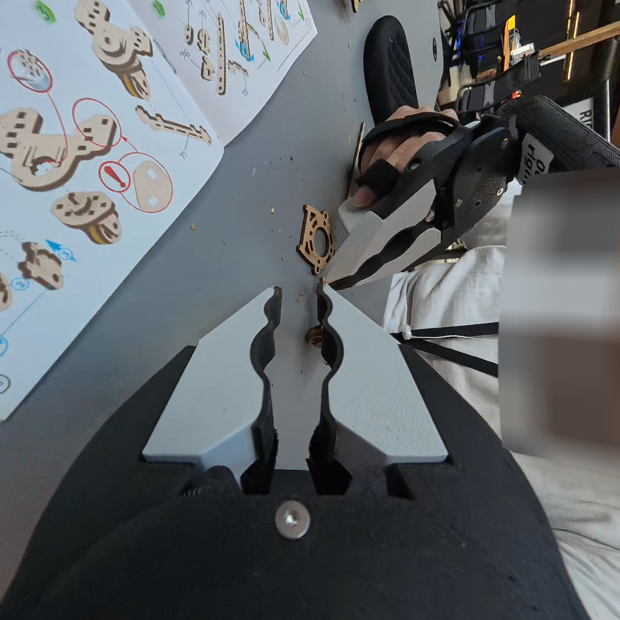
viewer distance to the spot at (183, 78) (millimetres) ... 138
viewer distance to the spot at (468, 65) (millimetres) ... 3494
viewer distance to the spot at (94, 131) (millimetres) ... 101
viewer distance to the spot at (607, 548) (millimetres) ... 287
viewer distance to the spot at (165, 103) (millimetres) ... 122
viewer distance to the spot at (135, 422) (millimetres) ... 70
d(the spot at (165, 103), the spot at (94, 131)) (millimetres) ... 35
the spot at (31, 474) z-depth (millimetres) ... 96
